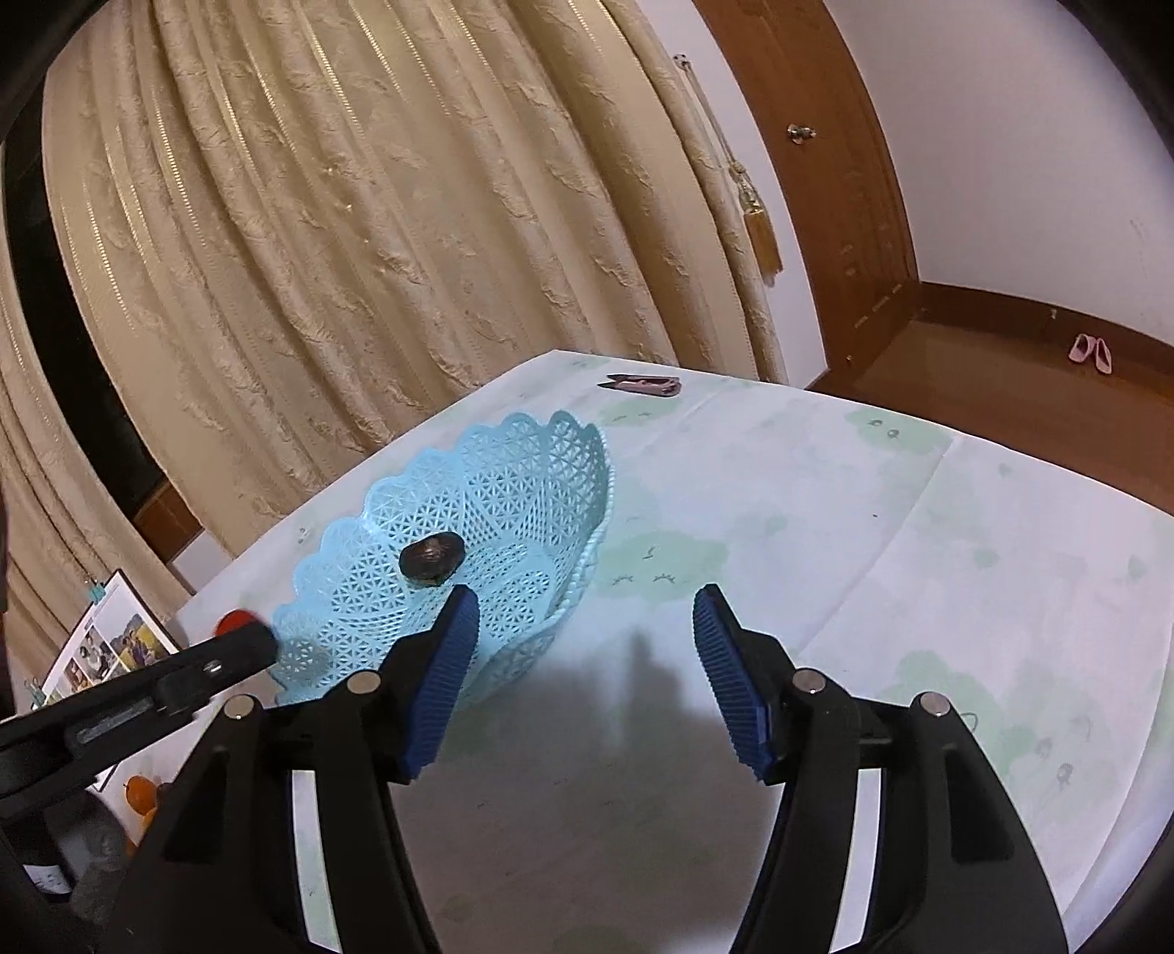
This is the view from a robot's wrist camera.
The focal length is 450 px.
> To bring the small pink clipper at column 643, row 384 horizontally closer to the dark fruit at column 431, row 558, is moving it leftward in the image the wrong way?
no
> For a viewer looking at a mirror reflection of this photo, which item sits on the right-hand side, the small pink clipper at column 643, row 384 or the dark fruit at column 431, row 558?
the dark fruit
> Which would a tape measure from the camera show a bigger reading for, the small pink clipper at column 643, row 384 or the dark fruit at column 431, row 558?
the small pink clipper
> Suppose a person claims the dark fruit at column 431, row 558 is farther from the lens than the small pink clipper at column 643, row 384. Is that person right or wrong?
wrong
